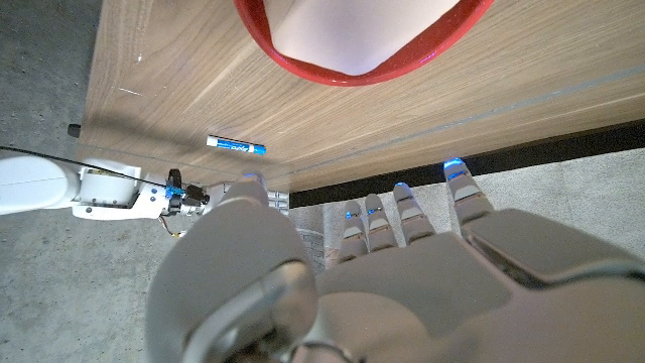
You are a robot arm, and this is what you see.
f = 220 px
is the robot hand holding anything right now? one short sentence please no, the hand looks open and empty.
What is the depth value of the point at (264,159)? I need it in centimeters. No need to be exact. Digits only. 61
For the marker at (237,147) and the point at (165,84), whose distance to the camera is larger? marker at (237,147)
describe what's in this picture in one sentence a grey robot hand reaches toward a wood-grain table with a blue and white marker and a red round container with something pale in it, while a white robot arm sits off to the left.
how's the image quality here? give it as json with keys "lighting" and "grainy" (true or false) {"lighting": "uneven, with brighter and shadowed areas", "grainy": true}
